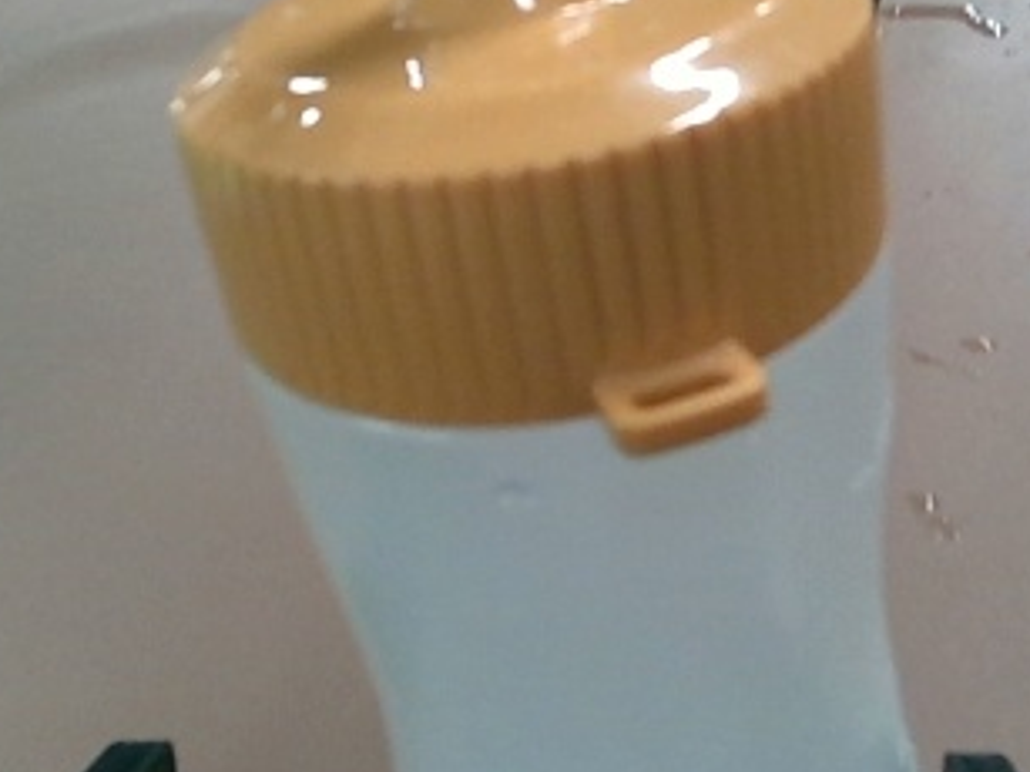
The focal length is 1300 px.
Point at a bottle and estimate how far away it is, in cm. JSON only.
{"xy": [538, 196], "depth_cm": 7.3}
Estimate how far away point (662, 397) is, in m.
0.079
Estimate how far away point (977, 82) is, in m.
0.472
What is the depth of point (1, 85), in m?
0.602
